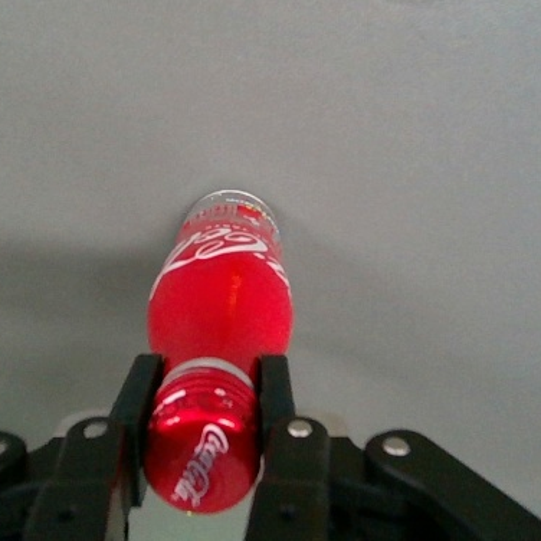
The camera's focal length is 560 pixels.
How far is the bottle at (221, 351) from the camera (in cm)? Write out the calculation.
Physical span ≈ 3.8 cm
Edge pixels: (151, 349), (282, 353)
Apparent span = sqrt((282 - 151)^2 + (353 - 349)^2) = 131 px
Distance = focal length * physical span / apparent span = 560 * 3.8 / 131 = 16.2 cm
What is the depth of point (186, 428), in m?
0.12
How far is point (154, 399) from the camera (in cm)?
13.5
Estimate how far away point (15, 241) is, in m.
0.30
